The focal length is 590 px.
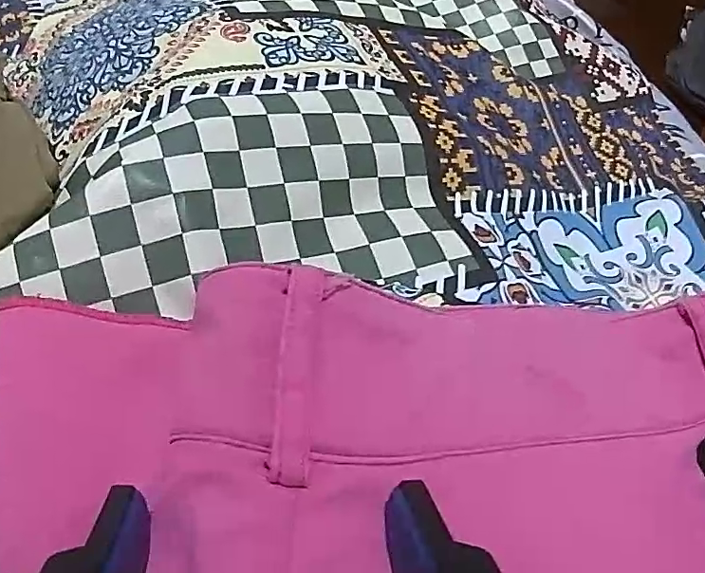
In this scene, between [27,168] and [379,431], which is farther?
[27,168]

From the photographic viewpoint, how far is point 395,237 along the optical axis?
0.236 meters

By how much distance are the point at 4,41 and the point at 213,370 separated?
1.325 ft

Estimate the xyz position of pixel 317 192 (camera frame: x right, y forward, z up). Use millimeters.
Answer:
(-13, 226, 37)

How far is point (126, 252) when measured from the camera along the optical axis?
18.7 cm

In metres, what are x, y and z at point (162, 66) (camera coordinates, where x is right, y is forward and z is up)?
(-0.080, 0.236, 0.099)

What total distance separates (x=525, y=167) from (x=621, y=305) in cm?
8.6

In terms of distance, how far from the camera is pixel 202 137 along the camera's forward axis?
8.07 inches

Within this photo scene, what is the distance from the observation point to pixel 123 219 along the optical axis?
0.188m

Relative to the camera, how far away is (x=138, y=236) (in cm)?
18.9

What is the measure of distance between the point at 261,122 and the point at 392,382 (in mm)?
125

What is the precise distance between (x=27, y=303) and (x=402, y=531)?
0.380ft

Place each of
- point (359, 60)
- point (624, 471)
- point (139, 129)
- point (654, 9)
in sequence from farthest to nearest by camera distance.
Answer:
point (654, 9) > point (359, 60) > point (139, 129) > point (624, 471)

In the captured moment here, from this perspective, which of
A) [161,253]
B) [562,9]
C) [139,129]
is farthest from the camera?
[562,9]

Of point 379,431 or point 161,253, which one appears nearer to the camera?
point 379,431

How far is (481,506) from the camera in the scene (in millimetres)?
130

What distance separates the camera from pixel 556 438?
5.88 inches

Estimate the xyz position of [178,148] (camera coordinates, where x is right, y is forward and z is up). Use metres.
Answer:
(-0.061, 0.199, 0.051)

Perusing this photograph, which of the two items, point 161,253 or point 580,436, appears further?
point 161,253

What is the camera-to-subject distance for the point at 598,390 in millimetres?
165

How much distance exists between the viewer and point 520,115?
32.4 cm

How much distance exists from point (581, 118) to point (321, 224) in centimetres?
21.0
